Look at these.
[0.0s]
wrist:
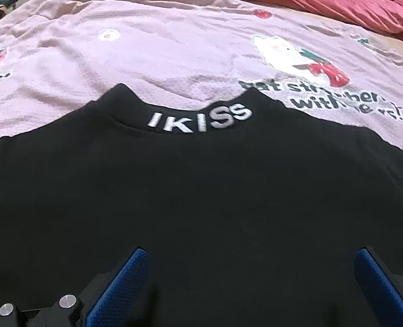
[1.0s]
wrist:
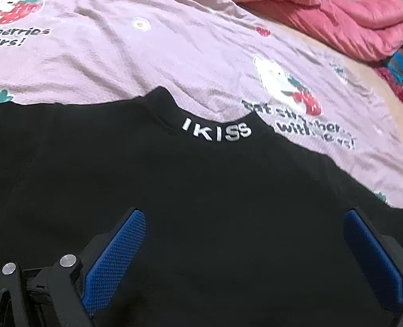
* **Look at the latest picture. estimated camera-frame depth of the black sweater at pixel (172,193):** 8 inches
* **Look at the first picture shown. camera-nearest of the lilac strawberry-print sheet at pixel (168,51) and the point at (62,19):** the lilac strawberry-print sheet at pixel (168,51)
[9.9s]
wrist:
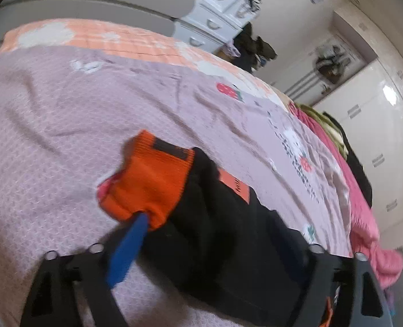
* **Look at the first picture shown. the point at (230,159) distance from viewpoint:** 7 inches
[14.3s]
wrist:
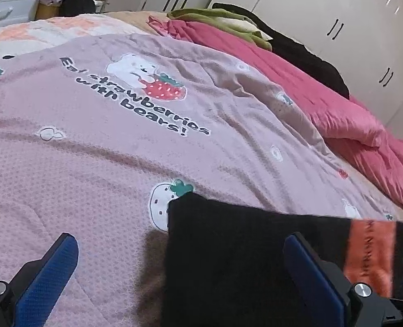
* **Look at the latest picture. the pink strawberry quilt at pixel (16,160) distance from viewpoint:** 7 inches
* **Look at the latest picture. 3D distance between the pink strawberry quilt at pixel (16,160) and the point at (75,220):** 3 inches
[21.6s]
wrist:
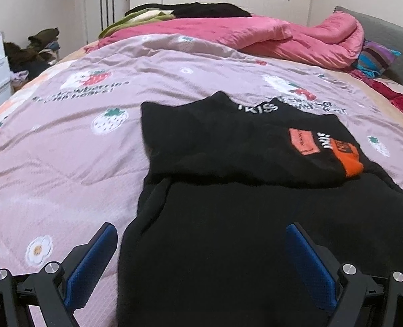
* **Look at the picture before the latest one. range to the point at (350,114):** 32 inches
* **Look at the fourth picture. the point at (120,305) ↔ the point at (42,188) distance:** 5 inches
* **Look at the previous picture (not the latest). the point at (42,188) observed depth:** 7 inches
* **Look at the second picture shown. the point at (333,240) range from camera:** 9 inches
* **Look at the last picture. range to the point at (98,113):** 13 inches
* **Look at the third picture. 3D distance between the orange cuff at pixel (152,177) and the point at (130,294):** 3 inches
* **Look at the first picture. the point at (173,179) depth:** 7 inches
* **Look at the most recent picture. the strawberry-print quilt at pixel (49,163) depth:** 9 inches
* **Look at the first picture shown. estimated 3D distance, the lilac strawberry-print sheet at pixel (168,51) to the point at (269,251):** 11 inches
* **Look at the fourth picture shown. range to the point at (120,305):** 6 inches
